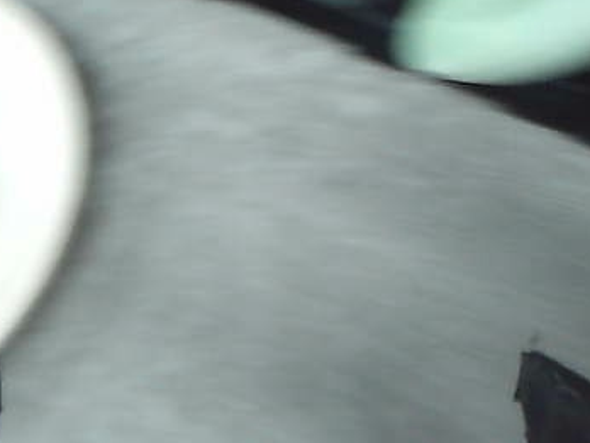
Determine the distance from point <461, 370> to point <166, 430>. Report lengths in inches.
Answer: 3.9 inches.
Determine the distance from point <536, 299> to point <289, 226>. Report lengths in inches.
Answer: 3.5 inches.
Determine the distance from point <550, 119> to point <24, 97>. Report lengths in inches.
Answer: 8.0 inches.
Determine whether point <536, 299> is positioned at a distance of less than 20 inches from the camera. (Y/N)
Answer: Y.
Could you estimate how far point <24, 97> is from the camera? Report lengths in inches.
Answer: 12.0 inches.
I'd like the distance from the camera to point <289, 226>. Report lengths in inches.
Answer: 11.0 inches.
Quick one: depth of point <550, 119>? Report lengths in inches.
Answer: 10.8 inches.
Point <256, 319>: less than 20 inches from camera? (Y/N)
Answer: Y.
